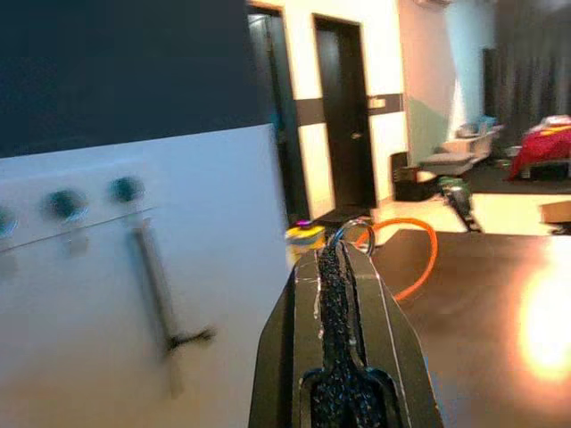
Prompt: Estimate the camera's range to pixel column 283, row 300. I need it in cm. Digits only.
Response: 8.3

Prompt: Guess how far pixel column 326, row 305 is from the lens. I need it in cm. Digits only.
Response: 7.9

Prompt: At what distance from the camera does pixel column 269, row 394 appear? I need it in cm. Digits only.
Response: 6.4

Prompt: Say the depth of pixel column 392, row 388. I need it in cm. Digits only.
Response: 6.2

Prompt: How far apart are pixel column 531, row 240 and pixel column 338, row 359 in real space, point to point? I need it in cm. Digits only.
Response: 100.7

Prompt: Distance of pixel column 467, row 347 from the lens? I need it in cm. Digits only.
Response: 51.8

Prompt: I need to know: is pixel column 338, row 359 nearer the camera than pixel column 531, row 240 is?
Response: yes

